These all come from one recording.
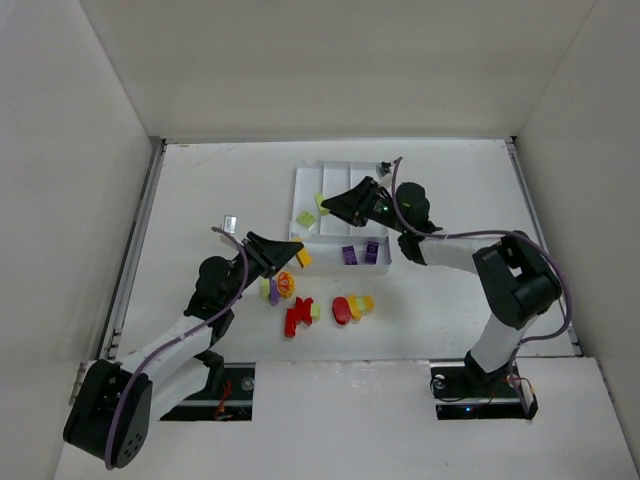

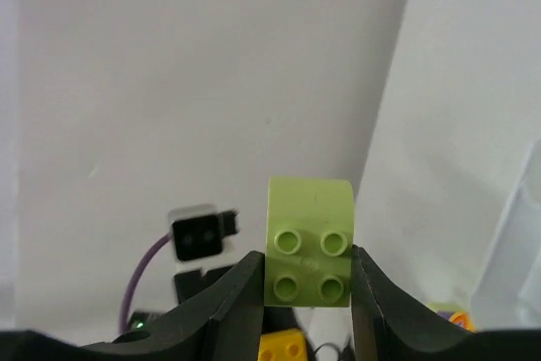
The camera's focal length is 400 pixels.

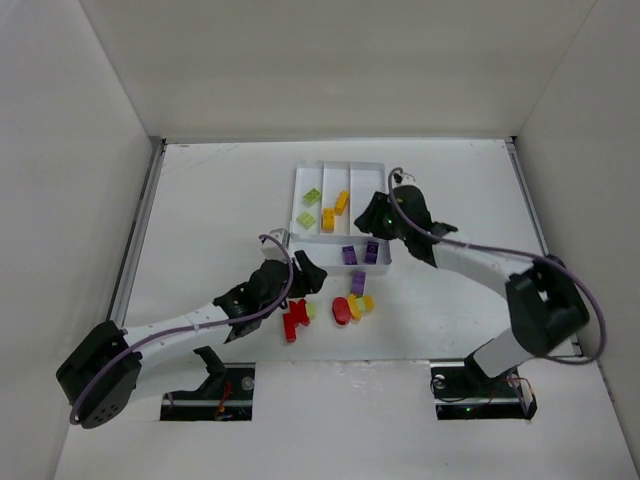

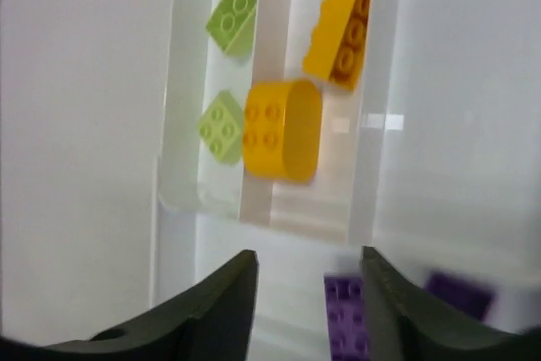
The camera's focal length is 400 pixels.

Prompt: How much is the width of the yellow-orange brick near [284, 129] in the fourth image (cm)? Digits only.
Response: 4.7

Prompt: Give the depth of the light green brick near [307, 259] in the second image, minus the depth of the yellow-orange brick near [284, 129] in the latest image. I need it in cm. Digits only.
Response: -8.5

